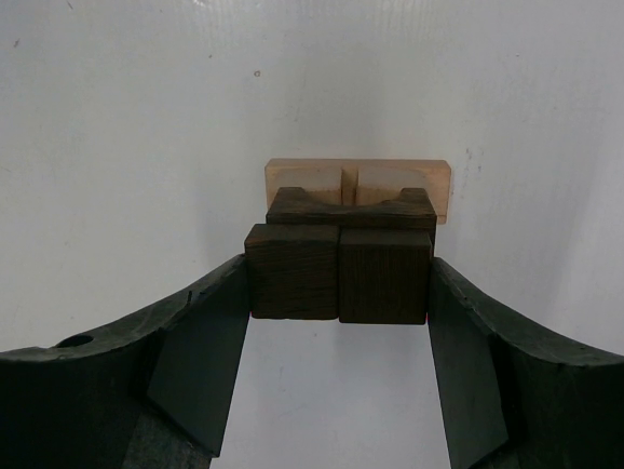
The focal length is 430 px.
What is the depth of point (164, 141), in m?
0.213
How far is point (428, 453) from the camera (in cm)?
29.6
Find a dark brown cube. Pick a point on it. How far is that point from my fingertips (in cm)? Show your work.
Where the fingertips would meet: pixel (339, 264), depth ~ 14.9 cm
Dark brown cube: pixel (292, 257), depth ~ 13.6 cm
Ahead = object depth - fingertip depth = 13.6 - 14.9 = -1.3 cm
Right of the fingertips ~ -1.5 cm
Down from the fingertips ~ -0.4 cm
Distance = sqrt(ahead**2 + right**2 + down**2) = sqrt((-1.3)**2 + (-1.5)**2 + (-0.4)**2) = 2.0 cm
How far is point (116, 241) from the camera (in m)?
0.236
